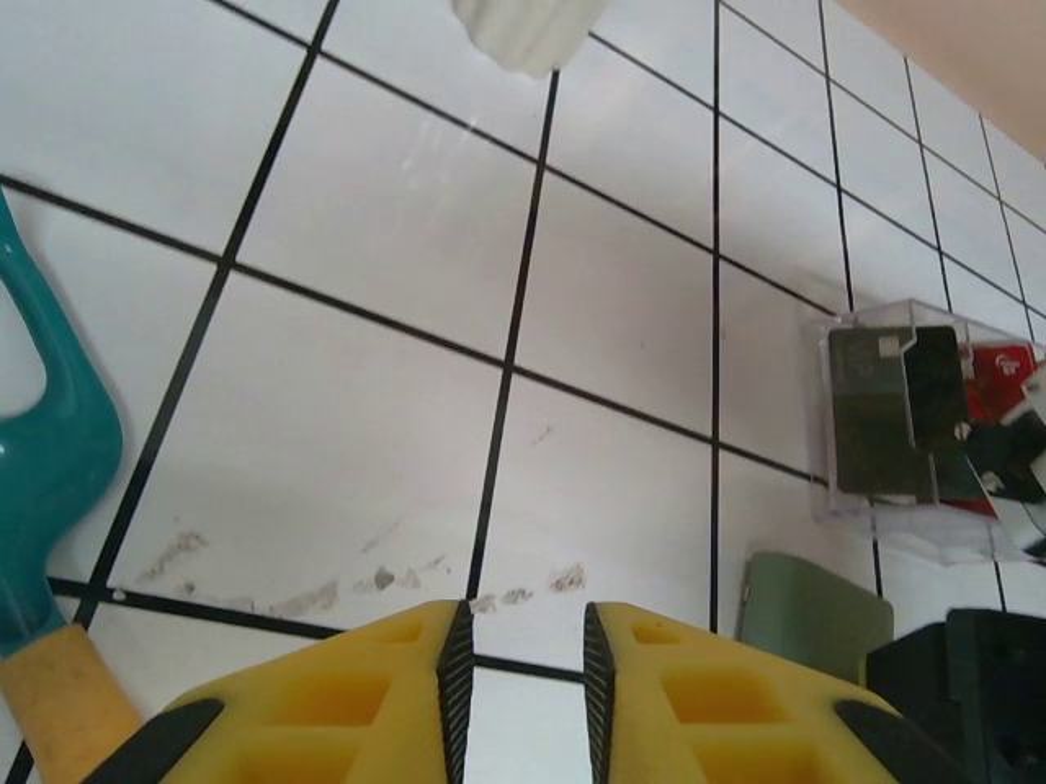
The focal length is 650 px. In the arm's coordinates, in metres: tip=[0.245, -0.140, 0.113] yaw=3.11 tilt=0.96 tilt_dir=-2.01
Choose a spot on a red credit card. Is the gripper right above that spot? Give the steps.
Red credit card: pixel (1004, 366)
Going straight down, the gripper lands at: (340, 645)
Error right in the image ≈ 0.284 m
Error up in the image ≈ 0.124 m
Image right, in the arm's axes = (cos(yaw), sin(yaw)) = (cos(3.11), sin(3.11)) = (-1.000, 0.032)
Image up, in the arm's axes = (-sin(yaw), cos(yaw)) = (-0.032, -1.000)
Move = error right · image right + error up · image up = 0.284 · (-1.000, 0.032) + 0.124 · (-0.032, -1.000) = (-0.288, -0.115) m
Target = tip + move = (0.245, -0.140) + (-0.288, -0.115) = (-0.043, -0.255) m
Length of the move = √((-0.288)² + (-0.115)²) = 0.310 m
Lined up (within 0.02 m)? 0.310 ≥ 0.02, so no
